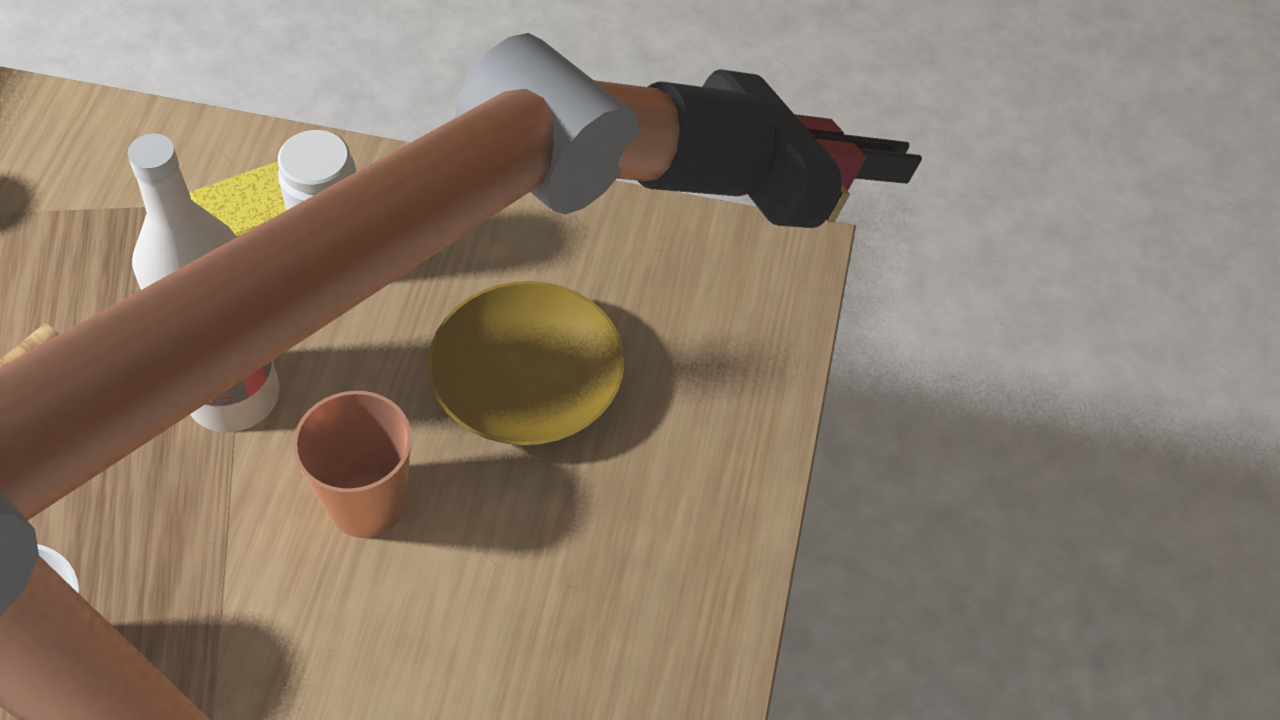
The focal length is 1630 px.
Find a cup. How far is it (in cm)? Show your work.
Position in the image: (356, 458)
Endpoints: (352, 391), (352, 535)
Apparent size = 535 - 391 = 144 px
Physical size ≈ 11.2 cm
Depth = focal length * physical size / apparent size = 1630 * 11.2 / 144 = 126.8 cm
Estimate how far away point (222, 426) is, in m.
1.300
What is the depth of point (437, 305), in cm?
138.3
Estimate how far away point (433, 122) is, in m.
2.655
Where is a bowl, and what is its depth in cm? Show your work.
Position in the image: (526, 363)
Endpoints: (428, 363), (623, 363)
Apparent size = 623 - 428 = 195 px
Physical size ≈ 15.8 cm
Depth = focal length * physical size / apparent size = 1630 * 15.8 / 195 = 132.1 cm
